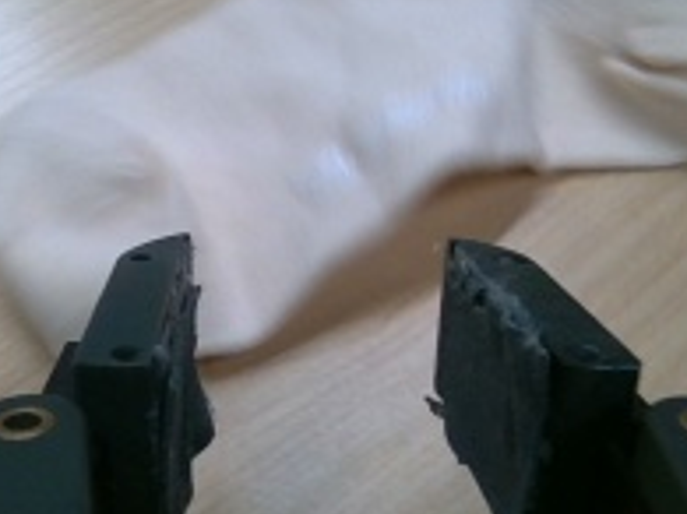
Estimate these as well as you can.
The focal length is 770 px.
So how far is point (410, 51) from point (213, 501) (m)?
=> 0.107 m
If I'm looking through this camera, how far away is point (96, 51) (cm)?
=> 19.1 cm
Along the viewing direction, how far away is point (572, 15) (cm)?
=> 18.3 cm
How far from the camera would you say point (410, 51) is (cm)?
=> 17.5 cm
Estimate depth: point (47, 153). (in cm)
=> 15.2 cm
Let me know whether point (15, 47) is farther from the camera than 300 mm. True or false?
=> False
